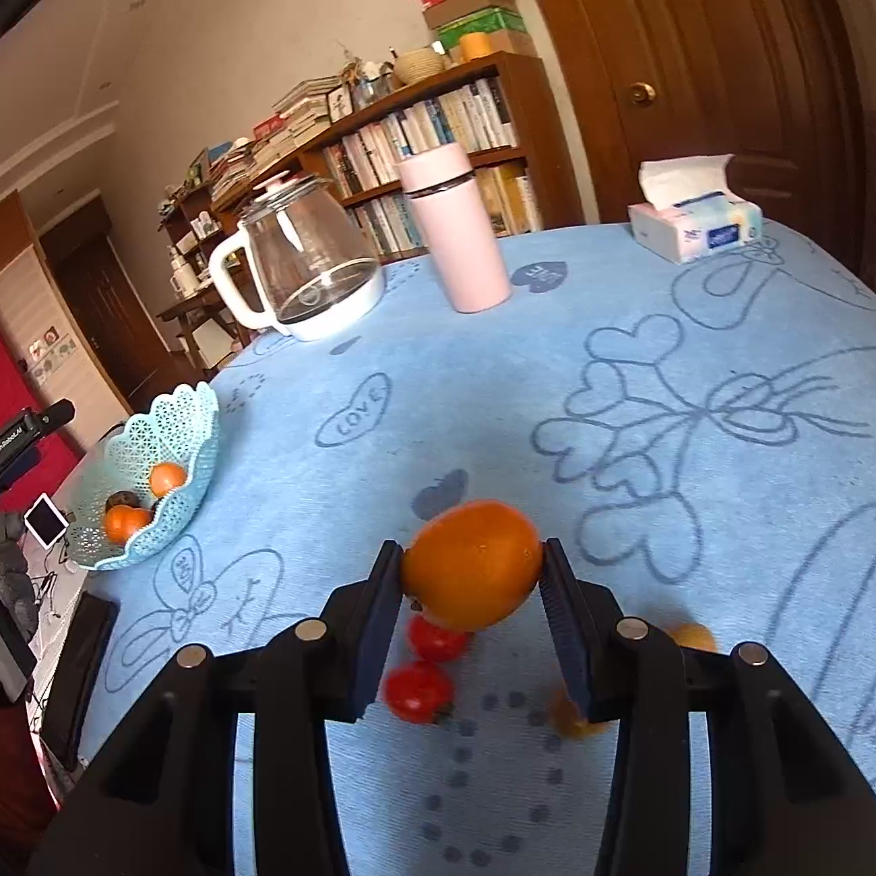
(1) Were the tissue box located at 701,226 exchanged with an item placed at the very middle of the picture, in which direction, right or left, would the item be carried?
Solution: right
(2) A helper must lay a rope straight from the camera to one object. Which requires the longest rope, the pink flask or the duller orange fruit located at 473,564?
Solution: the pink flask
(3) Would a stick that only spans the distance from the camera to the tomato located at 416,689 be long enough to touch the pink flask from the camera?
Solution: no
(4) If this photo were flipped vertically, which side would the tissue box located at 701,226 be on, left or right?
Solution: right
